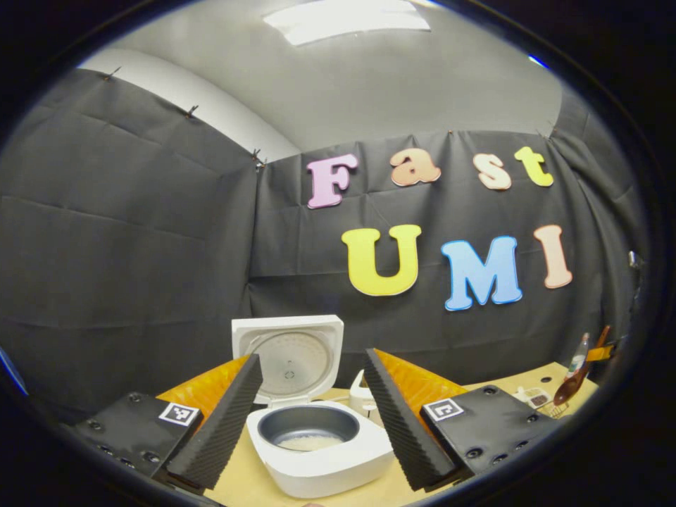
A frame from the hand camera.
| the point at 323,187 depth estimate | 1.195 m. |
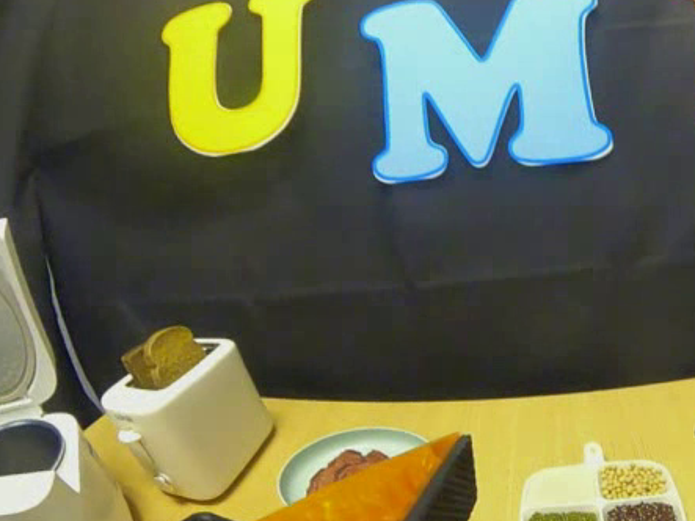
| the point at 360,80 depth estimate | 0.792 m. |
